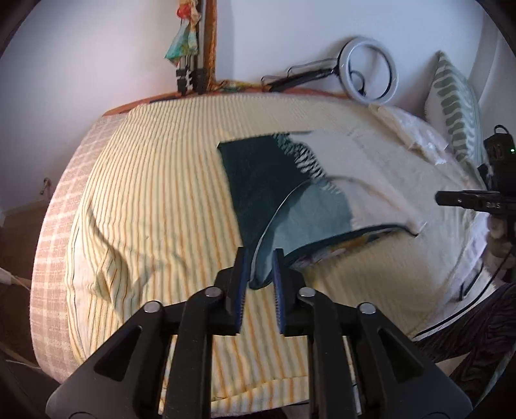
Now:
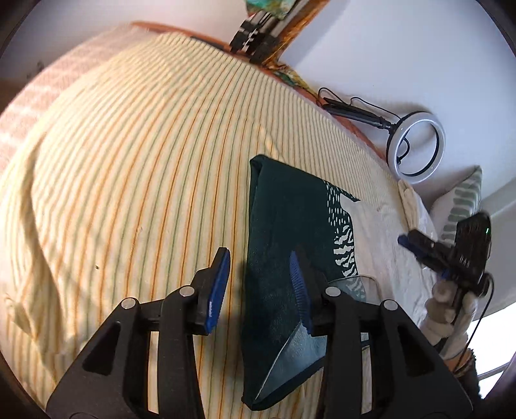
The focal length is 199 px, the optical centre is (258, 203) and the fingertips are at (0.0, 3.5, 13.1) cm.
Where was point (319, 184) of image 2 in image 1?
[270, 137]
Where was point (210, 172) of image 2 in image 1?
[196, 168]
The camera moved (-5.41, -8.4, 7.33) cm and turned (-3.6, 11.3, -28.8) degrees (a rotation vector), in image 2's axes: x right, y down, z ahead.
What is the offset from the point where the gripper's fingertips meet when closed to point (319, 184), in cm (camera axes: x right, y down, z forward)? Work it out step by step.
Same point in image 1: (270, 137)
Lens distortion: small
With the camera's turn undone = (270, 137) rotated by (3.6, -11.3, 28.8) degrees = (266, 128)
Parallax in y = 128 - 184 = -56 px
Pixels from centre = 128 - 203 = -75 px
Depth = (focal length × move down - pixels from centre × move ahead) / parallax = (199 × (-8.4) - (-75) × 7.33) / (-56) = (-1671.6 - (-549.75)) / (-56) = -1121.85 / (-56) = 20.0 cm
Right of the camera ≈ 6.4 cm
Down from the camera ≈ -1.9 cm
Offset = (right, down, depth) - fingertips = (6.4, -1.9, 20.0) - (0.0, 3.5, 13.1) = (6.4, -5.4, 6.9) cm
Between the fingers? no
